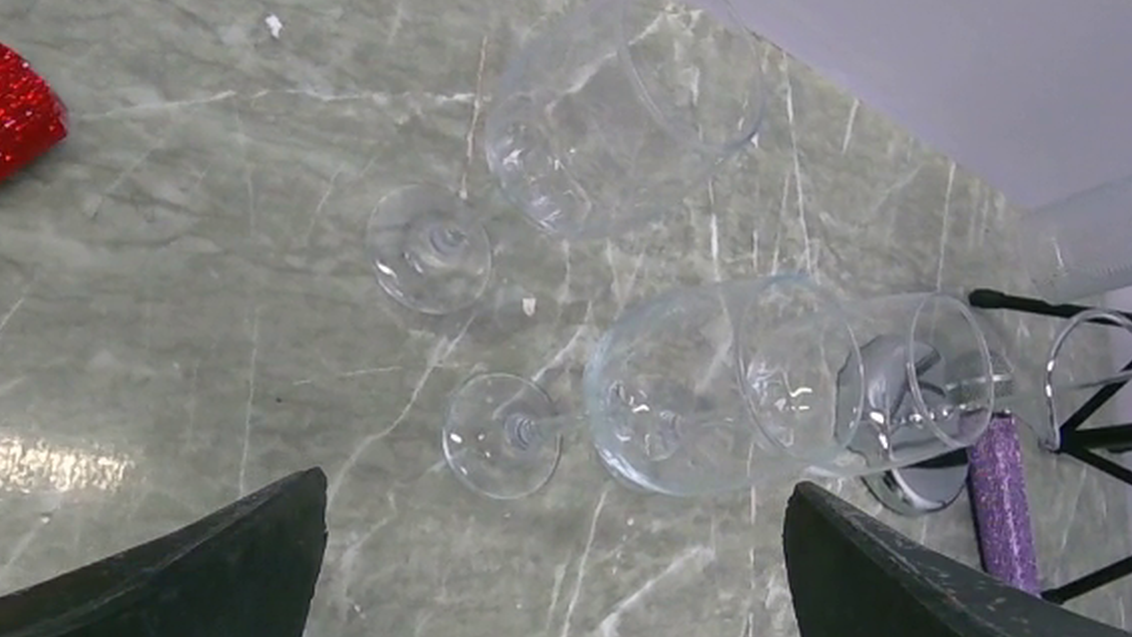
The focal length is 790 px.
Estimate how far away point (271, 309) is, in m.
0.352
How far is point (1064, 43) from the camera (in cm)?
59.8
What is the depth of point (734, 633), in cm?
48.5
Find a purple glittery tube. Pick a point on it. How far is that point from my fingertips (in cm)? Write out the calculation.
Where the fingertips would meet: pixel (553, 495), depth ≈ 14.9 cm
Purple glittery tube: pixel (998, 491), depth ≈ 64.4 cm
Forward = object depth − fingertip depth = 64.4 − 14.9 = 49.5 cm
Right of the fingertips ≈ 34.8 cm
Down from the fingertips ≈ 5.7 cm
Straight-line distance = √(forward² + right² + down²) = √(49.5² + 34.8² + 5.7²) = 60.8 cm
